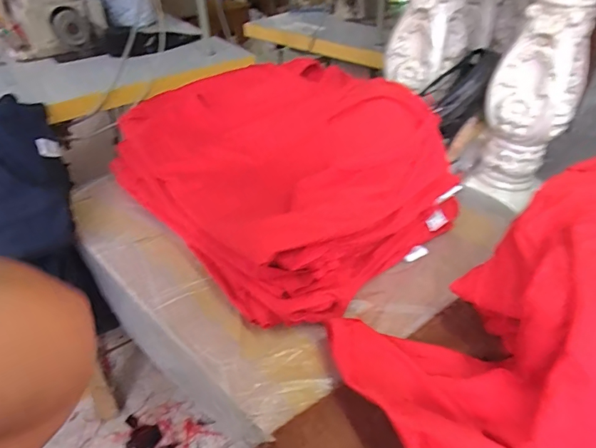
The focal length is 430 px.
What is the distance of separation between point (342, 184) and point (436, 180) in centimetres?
13.4

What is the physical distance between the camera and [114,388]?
1.138 metres

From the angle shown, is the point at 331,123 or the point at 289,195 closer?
the point at 289,195

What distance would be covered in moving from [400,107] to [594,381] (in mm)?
418

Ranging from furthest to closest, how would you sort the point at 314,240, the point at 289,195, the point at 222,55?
the point at 222,55 > the point at 289,195 > the point at 314,240

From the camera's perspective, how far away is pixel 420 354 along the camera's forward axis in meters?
0.475

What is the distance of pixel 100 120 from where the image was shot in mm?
865

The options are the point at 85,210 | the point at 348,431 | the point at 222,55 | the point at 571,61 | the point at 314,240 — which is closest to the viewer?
the point at 348,431

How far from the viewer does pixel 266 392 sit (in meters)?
0.446

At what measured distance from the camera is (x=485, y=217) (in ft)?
2.442

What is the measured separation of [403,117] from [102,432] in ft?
3.339

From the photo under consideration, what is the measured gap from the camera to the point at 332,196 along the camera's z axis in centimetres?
54.7

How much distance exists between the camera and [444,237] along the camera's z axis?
64.1cm

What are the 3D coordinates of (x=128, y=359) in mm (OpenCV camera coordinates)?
(-484, 386, 1240)

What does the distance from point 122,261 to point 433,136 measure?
469mm

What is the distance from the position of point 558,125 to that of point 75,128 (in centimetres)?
86.2

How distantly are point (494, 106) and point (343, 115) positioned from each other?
0.809ft

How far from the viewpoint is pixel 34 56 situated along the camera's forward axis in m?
0.965

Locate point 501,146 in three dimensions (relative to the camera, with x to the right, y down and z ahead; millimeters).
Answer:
(347, -132, 740)

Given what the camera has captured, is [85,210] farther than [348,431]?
Yes

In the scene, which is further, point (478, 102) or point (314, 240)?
point (478, 102)

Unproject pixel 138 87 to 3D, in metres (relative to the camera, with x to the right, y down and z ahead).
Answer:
(-0.317, -0.272, 0.864)

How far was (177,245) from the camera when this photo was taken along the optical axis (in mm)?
637
